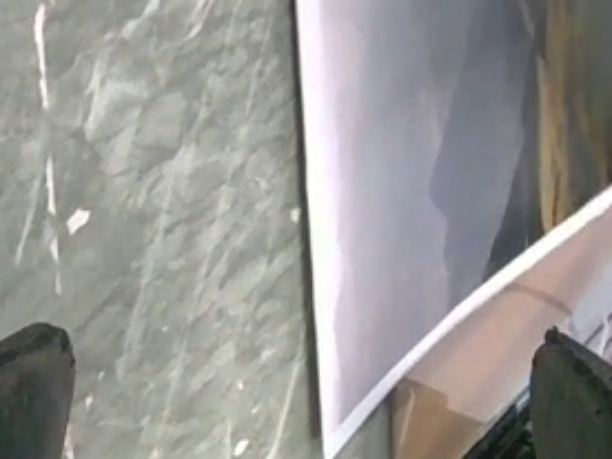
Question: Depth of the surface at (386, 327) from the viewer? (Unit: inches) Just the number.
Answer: 17.7

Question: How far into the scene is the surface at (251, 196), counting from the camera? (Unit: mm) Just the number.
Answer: 343

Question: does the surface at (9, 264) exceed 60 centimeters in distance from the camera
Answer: No

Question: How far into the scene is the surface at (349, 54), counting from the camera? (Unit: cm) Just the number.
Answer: 36.8

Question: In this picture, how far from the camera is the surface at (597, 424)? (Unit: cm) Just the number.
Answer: 11.0

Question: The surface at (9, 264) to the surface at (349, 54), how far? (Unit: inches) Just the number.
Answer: 6.4

